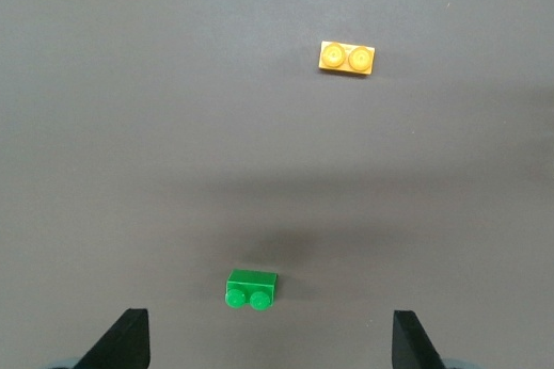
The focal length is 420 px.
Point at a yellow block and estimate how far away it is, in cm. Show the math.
Position in the image: (336, 57)
Edges: (321, 54), (371, 61)
Apparent span = sqrt((371 - 321)**2 + (61 - 54)**2) = 50 px
True span ~ 5.9 cm
Distance from the camera = focal length * true span / apparent span = 420 * 5.9 / 50 = 49.6 cm
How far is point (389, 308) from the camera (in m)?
0.582
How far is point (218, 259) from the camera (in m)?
0.578
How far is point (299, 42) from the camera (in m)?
0.520
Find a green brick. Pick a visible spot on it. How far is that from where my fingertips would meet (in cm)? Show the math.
Where the fingertips would meet: at (273, 319), depth ~ 16.4 cm
Green brick: at (254, 287), depth ~ 54.5 cm
Forward = object depth - fingertip depth = 54.5 - 16.4 = 38.1 cm
Right of the fingertips ~ -4.8 cm
Down from the fingertips ~ 10.1 cm
Straight-line distance = sqrt(forward**2 + right**2 + down**2) = sqrt(38.1**2 + (-4.8)**2 + 10.1**2) = 39.7 cm
